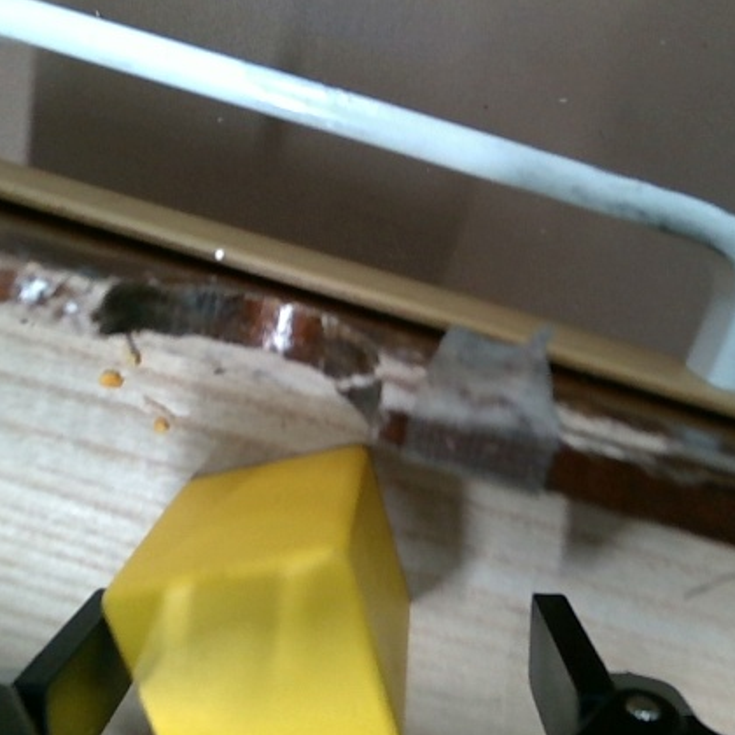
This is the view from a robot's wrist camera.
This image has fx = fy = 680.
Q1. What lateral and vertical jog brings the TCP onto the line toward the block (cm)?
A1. left by 1.2 centimetres, up by 1.9 centimetres

